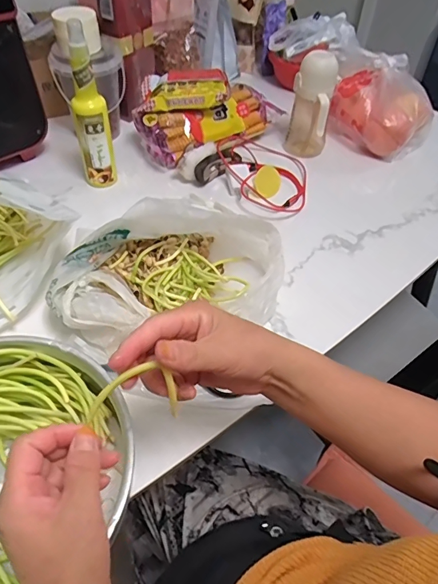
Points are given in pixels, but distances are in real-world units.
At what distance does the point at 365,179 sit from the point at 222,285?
453 mm

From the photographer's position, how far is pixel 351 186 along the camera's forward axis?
86.4cm

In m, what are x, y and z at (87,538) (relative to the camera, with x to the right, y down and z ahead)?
(-0.076, 0.142, 0.250)

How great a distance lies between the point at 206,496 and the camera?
582 millimetres

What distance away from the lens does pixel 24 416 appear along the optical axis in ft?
1.365

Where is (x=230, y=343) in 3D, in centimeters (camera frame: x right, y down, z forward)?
(0.8, 3.7, 30.9)

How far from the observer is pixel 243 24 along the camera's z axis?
1.007 meters

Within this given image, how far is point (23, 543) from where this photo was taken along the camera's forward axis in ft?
0.802

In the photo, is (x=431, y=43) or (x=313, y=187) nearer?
(x=313, y=187)

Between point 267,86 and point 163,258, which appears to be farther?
point 267,86

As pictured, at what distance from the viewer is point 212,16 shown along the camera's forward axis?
0.907m

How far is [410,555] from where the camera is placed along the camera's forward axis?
0.251 m

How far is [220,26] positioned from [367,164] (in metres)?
0.445

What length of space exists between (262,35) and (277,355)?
3.158 feet

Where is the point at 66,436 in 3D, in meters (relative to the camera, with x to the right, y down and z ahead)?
(-0.103, 0.097, 0.290)

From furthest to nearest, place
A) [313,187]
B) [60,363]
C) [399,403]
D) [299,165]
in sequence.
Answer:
1. [313,187]
2. [299,165]
3. [60,363]
4. [399,403]

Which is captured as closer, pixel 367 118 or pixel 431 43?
pixel 367 118

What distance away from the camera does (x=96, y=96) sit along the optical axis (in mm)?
642

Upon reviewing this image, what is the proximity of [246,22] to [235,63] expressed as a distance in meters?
0.088

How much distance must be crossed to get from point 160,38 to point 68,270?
60.9cm

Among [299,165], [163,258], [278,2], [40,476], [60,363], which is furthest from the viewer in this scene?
[278,2]

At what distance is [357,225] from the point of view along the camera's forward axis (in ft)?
2.914

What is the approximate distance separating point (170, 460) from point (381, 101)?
0.718 m
